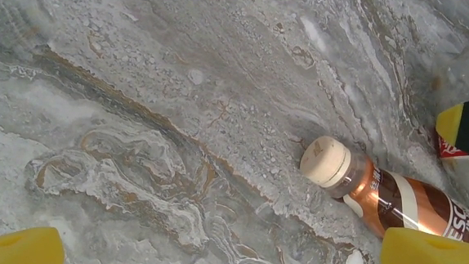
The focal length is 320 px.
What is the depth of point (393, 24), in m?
0.309
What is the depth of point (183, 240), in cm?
18.3
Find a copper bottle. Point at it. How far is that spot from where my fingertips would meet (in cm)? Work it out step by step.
Where the fingertips would meet: at (220, 246), depth ≈ 9.3 cm
Copper bottle: at (393, 202), depth ≈ 20.3 cm
Ahead = object depth - fingertip depth = 20.3 - 9.3 = 11.0 cm
Right of the fingertips ≈ 11.2 cm
Down from the fingertips ≈ 1.4 cm
Distance = √(ahead² + right² + down²) = √(11.0² + 11.2² + 1.4²) = 15.8 cm
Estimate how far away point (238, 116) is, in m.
0.214
